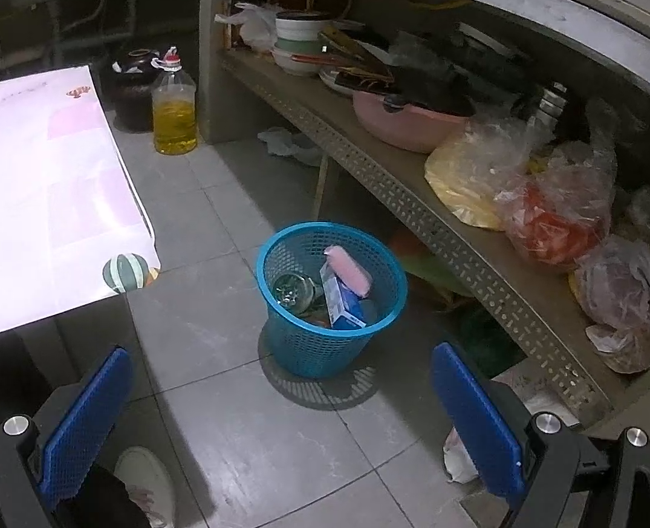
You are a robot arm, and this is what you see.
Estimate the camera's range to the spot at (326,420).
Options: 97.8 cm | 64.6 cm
64.6 cm
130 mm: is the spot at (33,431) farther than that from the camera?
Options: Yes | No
No
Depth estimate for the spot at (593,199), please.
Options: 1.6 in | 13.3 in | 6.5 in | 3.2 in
13.3 in
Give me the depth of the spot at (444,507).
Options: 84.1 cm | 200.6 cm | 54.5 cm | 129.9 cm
54.5 cm
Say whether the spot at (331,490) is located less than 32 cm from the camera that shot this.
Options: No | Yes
No
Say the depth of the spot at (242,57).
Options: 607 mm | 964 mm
964 mm
